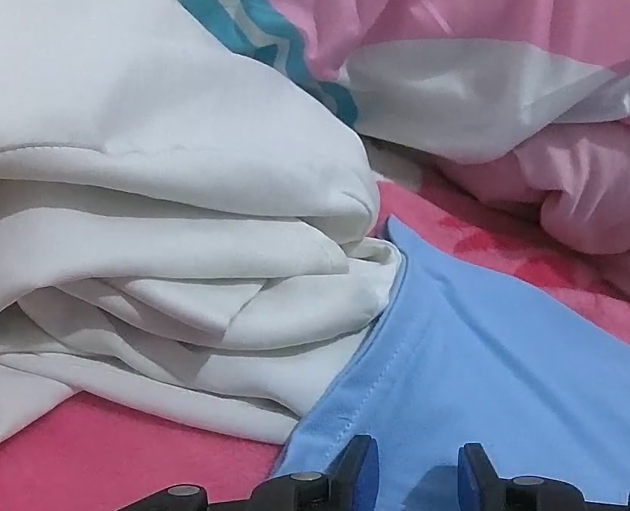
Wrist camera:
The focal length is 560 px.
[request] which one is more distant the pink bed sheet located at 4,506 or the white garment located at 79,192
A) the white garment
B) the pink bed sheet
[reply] A) the white garment
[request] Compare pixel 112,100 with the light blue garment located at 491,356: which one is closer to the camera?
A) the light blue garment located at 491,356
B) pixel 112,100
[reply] B) pixel 112,100
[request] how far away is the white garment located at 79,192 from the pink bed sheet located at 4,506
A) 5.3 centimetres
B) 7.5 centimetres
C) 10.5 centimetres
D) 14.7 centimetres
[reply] B) 7.5 centimetres
